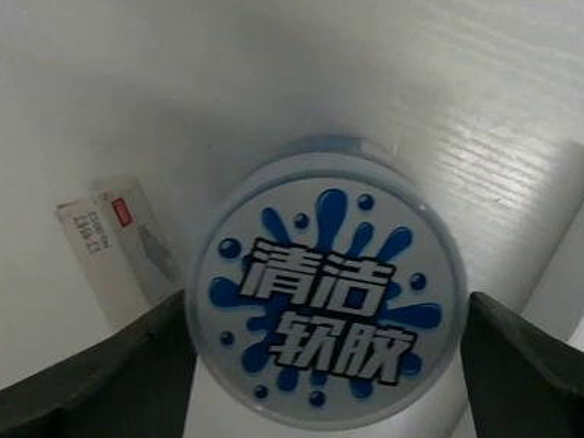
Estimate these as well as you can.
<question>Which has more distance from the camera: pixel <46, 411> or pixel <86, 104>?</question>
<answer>pixel <86, 104></answer>
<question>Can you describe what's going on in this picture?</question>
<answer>A round tub with a white lid, blue splash shapes and Chinese writing sits between two dark gripper fingers. To its left, a small pale box with a red label and printed text lies on a white surface. The view looks down from above and is slightly blurry.</answer>
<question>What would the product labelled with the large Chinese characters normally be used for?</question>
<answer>The label reads as cleaning gel, a soft putty normally used to pick up dust and dirt.</answer>
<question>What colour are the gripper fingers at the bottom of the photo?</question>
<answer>They are black.</answer>
